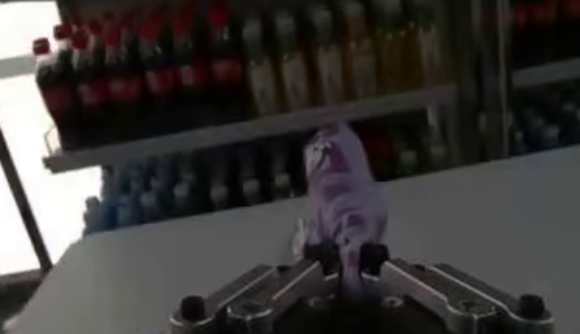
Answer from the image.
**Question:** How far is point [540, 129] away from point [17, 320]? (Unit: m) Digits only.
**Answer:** 1.088

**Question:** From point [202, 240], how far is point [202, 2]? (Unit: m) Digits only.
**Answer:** 0.853

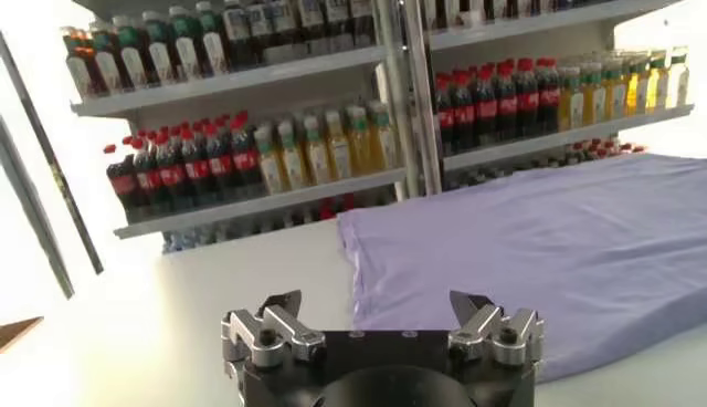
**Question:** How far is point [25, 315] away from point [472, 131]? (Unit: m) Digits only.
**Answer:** 2.291

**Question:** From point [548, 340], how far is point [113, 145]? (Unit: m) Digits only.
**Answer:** 1.183

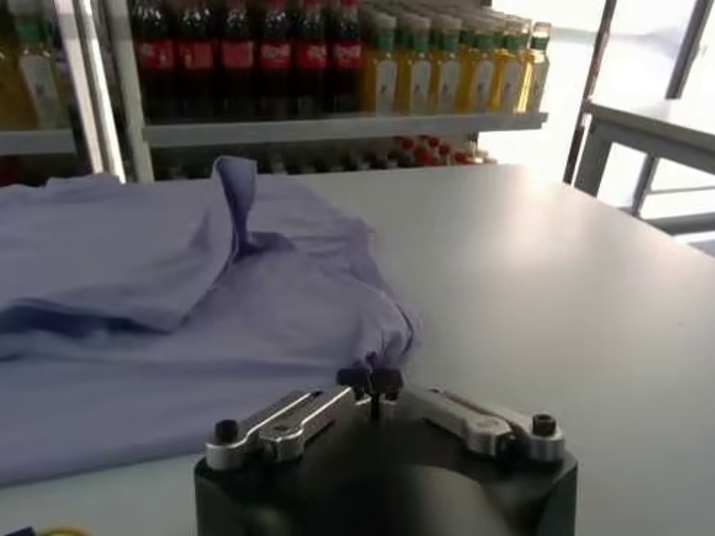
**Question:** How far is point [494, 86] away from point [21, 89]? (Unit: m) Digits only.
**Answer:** 0.891

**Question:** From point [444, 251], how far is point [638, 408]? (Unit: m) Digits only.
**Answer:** 0.147

